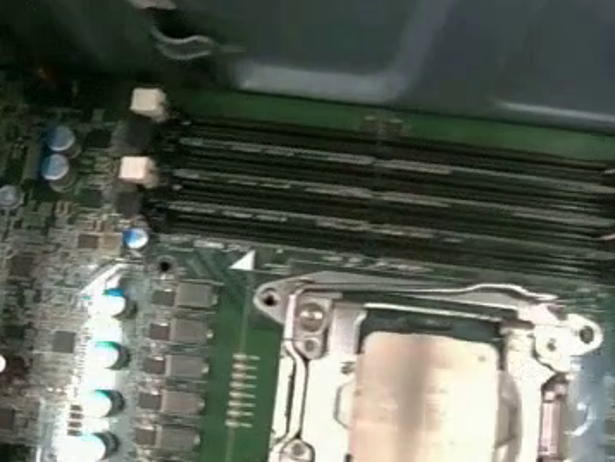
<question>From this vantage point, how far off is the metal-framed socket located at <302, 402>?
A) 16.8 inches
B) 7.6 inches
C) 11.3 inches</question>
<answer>B)</answer>
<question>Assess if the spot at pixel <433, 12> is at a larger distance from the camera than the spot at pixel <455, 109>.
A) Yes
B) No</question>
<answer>B)</answer>
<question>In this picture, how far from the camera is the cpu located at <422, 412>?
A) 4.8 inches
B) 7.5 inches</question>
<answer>B)</answer>
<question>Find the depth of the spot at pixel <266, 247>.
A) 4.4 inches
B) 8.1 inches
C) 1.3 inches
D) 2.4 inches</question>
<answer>B)</answer>
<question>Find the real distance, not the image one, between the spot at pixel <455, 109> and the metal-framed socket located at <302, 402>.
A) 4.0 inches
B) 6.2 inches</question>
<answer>A)</answer>
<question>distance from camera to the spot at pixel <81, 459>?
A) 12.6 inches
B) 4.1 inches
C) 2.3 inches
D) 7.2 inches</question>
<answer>D)</answer>
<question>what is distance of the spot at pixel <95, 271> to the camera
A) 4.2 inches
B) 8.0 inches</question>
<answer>B)</answer>
